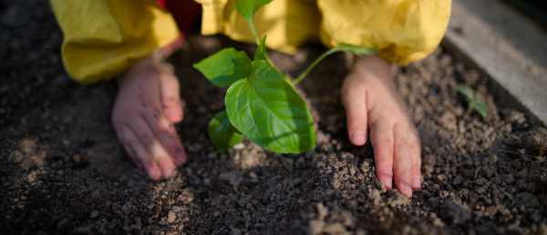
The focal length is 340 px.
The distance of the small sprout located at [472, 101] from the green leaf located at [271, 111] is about 21.9 cm.
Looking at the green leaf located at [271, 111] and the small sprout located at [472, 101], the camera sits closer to the green leaf.
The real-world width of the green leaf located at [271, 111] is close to 4.6 cm.
